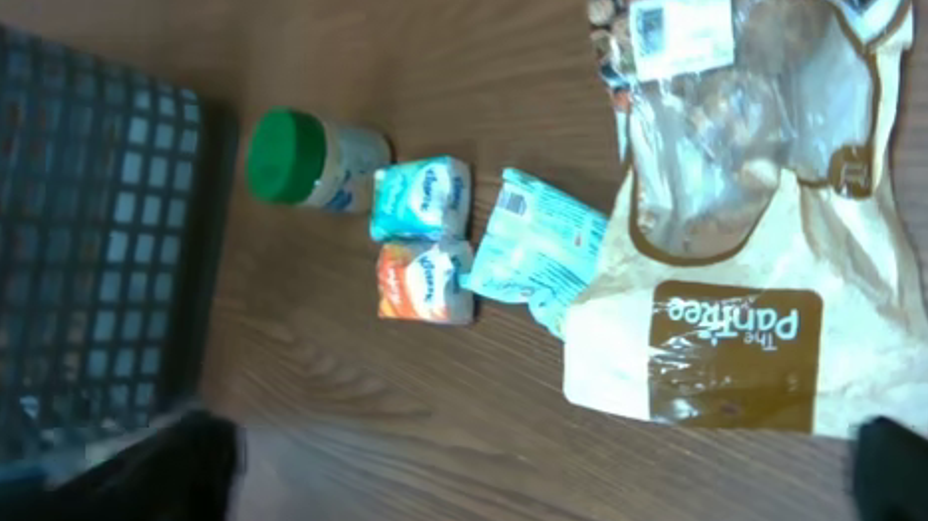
Figure out the distance from the fingertips to the bag at (752, 172).
[A] 0.050 metres [B] 0.216 metres [C] 0.104 metres
=> B
